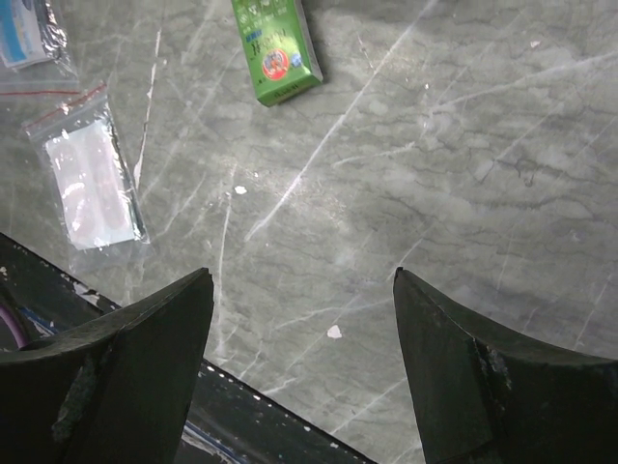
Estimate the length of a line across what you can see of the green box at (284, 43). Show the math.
Physical size ~ 3.5 cm
Endpoints: (245, 54), (310, 37)
Size in pixels = sqrt((310 - 245)**2 + (54 - 37)**2) = 67 px
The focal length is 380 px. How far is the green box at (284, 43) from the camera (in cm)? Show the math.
Distance from the camera = focal length * physical size / size in pixels = 380 * 3.5 / 67 = 19.9 cm
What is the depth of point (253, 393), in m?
0.271
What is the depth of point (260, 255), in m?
0.245
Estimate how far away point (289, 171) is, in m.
0.224
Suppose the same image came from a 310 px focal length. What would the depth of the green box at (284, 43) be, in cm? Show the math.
Distance from the camera = focal length * physical size / size in pixels = 310 * 3.5 / 67 = 16.2 cm
